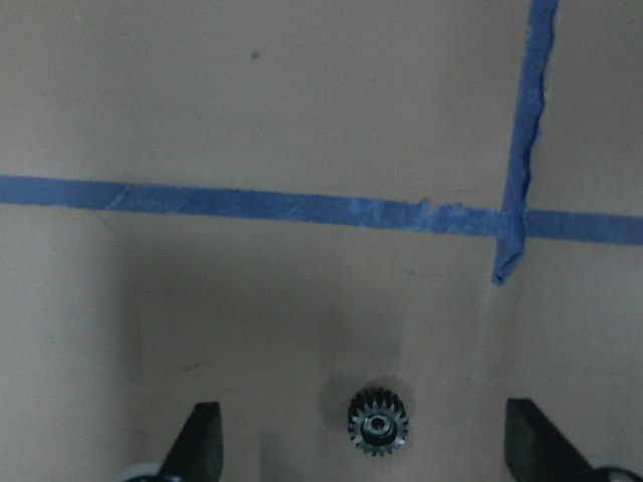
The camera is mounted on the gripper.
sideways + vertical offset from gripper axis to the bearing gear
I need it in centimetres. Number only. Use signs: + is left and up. [-0.7, -1.0]
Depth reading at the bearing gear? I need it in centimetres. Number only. 17.1
